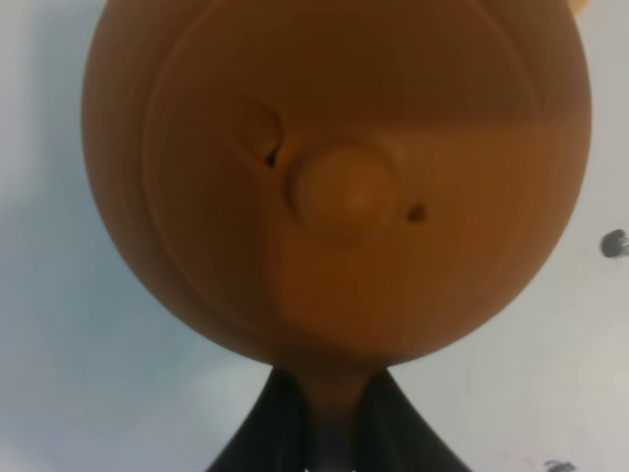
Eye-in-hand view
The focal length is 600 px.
distance from camera to the point at (623,211) in millimetres? Answer in JSON.
Answer: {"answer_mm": 209}
The point at (569,353) is how far from the camera in millimetres? Answer in JSON.
Answer: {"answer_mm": 214}
Quick check: how far is the point at (623,211) from the point at (569,353) in millimetres? Answer in JSON.
Answer: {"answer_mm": 53}
